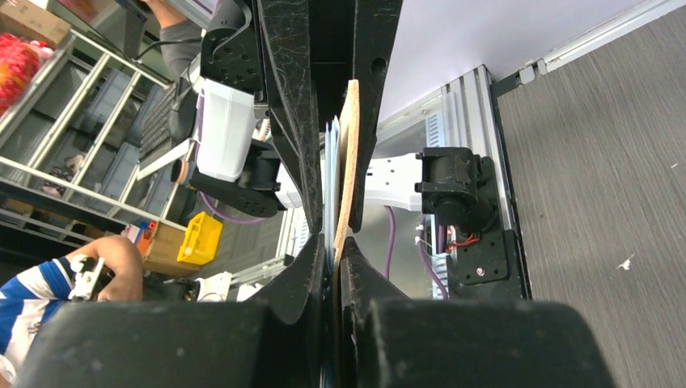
How far into the scene is the point at (x=584, y=169), counting from the camera?
17.4 inches
distance the point at (x=184, y=196) and the point at (x=428, y=187)
151.9 inches
Does the point at (x=337, y=170) appear closer to the camera than the point at (x=298, y=107) in this picture? Yes or no?
yes
Taking the point at (x=428, y=187) as the reference, how far behind it is the point at (x=40, y=52) in depth?
105.1 inches
Tell me the distance from the viewpoint to the point at (x=633, y=262).
14.4 inches
Tell me the distance from the viewpoint to the point at (x=184, y=196).
150.9 inches
The point at (x=40, y=52) is how far from the point at (x=584, y=169)?
164.6 inches
